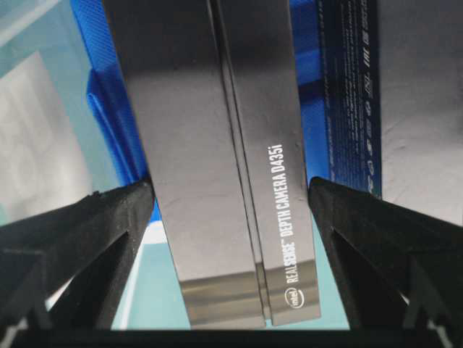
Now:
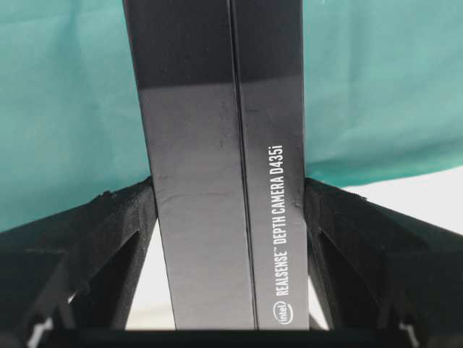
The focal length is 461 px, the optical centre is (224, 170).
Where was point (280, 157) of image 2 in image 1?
moved
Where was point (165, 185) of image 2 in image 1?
moved
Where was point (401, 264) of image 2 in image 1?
on the gripper
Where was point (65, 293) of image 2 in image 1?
on the gripper
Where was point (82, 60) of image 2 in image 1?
out of view
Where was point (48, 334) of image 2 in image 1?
on the gripper
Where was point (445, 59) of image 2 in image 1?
out of view
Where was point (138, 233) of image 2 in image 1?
on the gripper
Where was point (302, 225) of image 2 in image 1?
moved
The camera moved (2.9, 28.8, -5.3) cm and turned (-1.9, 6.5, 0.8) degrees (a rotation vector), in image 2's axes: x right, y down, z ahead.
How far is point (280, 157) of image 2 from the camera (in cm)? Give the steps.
Same point in image 1: it moved, so can't triangulate
Depth ≈ 14.9 cm
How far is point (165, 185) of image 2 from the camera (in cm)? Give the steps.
Same point in image 1: it moved, so can't triangulate
Depth ≈ 15.3 cm
